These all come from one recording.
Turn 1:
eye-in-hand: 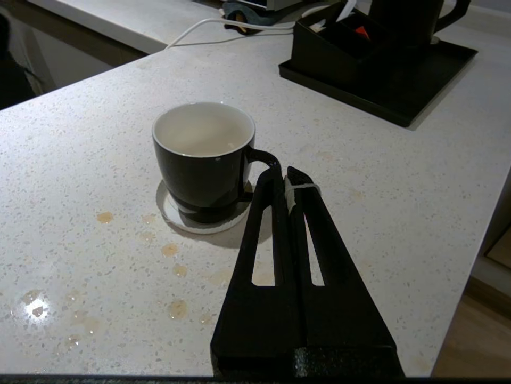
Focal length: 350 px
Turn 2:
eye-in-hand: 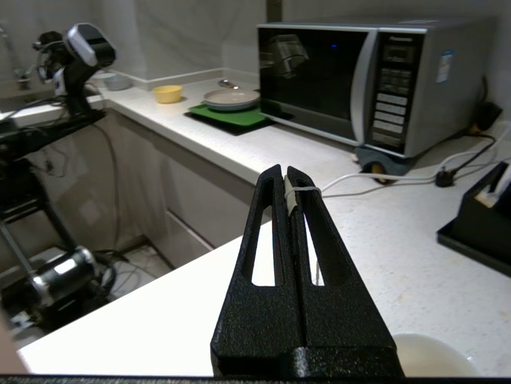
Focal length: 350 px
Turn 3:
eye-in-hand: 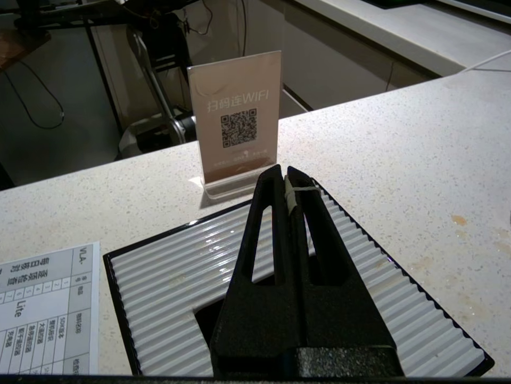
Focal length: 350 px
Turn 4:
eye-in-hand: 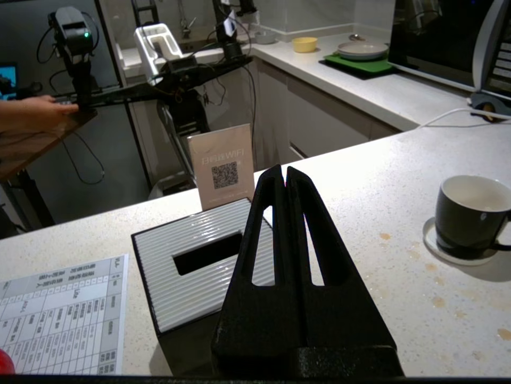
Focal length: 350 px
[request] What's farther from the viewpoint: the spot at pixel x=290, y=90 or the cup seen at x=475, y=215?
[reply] Looks like the spot at pixel x=290, y=90.
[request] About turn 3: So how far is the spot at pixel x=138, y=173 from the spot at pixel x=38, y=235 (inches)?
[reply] Just about 5.4 inches.
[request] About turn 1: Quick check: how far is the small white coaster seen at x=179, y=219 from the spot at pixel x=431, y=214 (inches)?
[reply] Straight line: 10.9 inches.
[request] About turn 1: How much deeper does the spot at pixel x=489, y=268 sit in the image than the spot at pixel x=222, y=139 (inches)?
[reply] About 31.8 inches further away.
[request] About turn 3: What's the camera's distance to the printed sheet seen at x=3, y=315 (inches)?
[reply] 12.2 inches, roughly.
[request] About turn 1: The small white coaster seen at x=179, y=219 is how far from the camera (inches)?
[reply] Estimated at 14.1 inches.
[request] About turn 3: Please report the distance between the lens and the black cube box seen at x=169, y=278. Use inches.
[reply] Close to 13.4 inches.
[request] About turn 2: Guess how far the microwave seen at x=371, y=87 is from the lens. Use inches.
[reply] 28.9 inches from the camera.
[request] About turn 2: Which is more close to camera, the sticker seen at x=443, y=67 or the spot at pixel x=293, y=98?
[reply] The closer one is the sticker seen at x=443, y=67.
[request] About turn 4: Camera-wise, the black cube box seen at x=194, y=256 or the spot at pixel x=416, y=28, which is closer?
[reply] It looks like the black cube box seen at x=194, y=256 is nearer.
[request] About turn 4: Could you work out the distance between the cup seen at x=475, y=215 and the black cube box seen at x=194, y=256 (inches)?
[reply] Close to 14.1 inches.
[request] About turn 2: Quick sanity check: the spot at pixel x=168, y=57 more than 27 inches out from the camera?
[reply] Yes
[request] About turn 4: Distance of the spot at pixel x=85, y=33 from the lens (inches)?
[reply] About 40.6 inches from the camera.
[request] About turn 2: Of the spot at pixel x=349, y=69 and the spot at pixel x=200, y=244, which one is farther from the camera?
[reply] The spot at pixel x=200, y=244, it's more distant.
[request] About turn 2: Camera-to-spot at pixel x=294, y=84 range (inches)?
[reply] The spot at pixel x=294, y=84 sits about 35.7 inches away.
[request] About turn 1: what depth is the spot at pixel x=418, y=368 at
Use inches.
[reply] The depth is 10.5 inches.
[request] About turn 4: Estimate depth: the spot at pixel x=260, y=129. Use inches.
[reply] It's about 78.6 inches away.
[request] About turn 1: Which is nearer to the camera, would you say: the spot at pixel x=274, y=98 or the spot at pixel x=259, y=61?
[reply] The spot at pixel x=274, y=98, it seems.
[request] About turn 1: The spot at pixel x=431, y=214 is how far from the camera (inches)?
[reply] The camera is 15.2 inches from the spot at pixel x=431, y=214.
